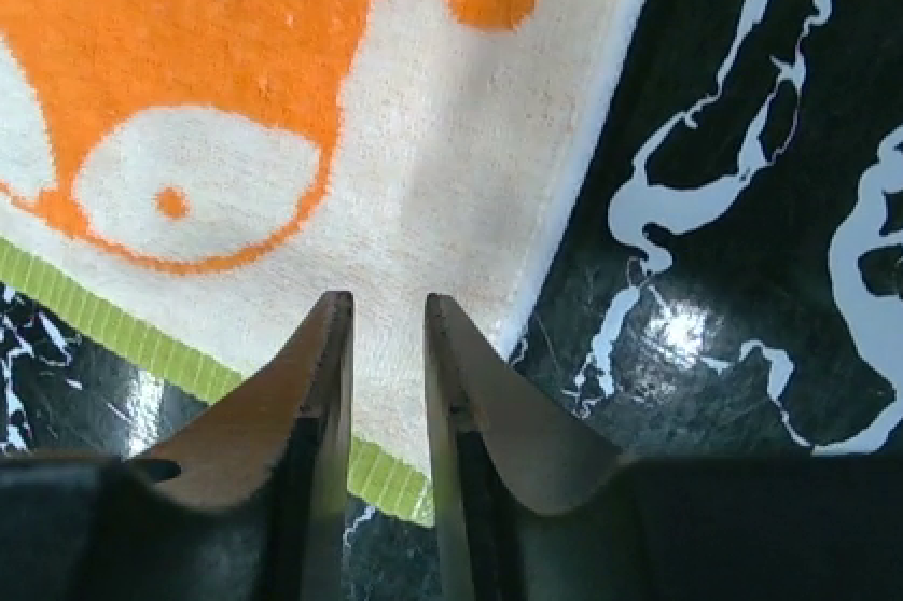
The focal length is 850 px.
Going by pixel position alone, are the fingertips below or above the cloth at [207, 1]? below
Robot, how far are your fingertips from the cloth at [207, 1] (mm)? 82
